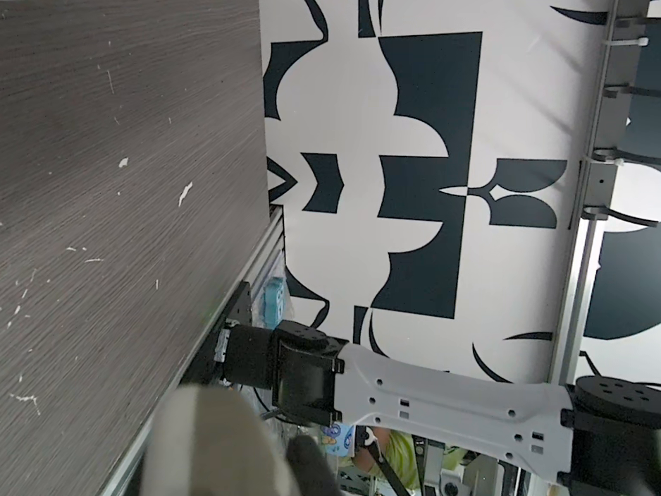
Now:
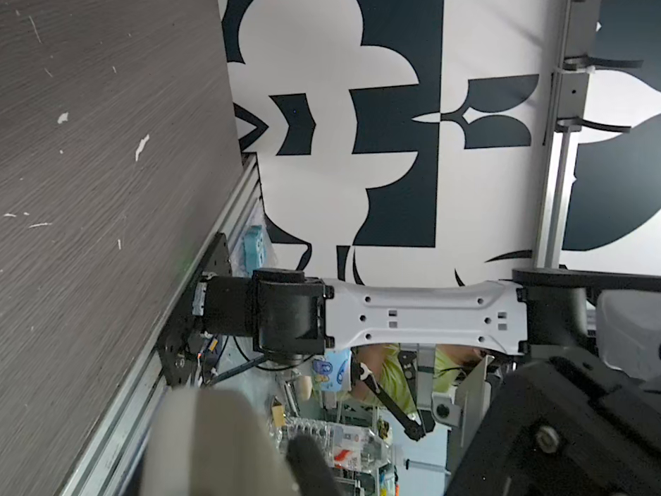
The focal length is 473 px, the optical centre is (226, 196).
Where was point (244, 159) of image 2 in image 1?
[271, 211]
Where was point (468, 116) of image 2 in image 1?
[495, 193]
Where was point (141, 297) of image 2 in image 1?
[170, 338]
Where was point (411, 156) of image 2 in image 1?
[436, 225]
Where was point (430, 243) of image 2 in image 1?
[449, 314]
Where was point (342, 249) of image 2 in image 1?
[359, 310]
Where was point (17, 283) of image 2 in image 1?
[69, 313]
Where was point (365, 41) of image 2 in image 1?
[398, 112]
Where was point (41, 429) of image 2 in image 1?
[72, 458]
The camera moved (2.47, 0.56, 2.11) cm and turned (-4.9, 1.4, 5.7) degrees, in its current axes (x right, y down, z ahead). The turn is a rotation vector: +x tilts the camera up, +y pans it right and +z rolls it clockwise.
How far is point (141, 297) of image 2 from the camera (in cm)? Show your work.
In image 1: (170, 338)
Lens distortion: small, but non-square pixels can throw off triangulation
Depth by eye ≈ 43.7 cm
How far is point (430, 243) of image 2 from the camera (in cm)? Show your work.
In image 1: (449, 314)
Lens distortion: small, but non-square pixels can throw off triangulation
Depth by eye ≈ 77.9 cm
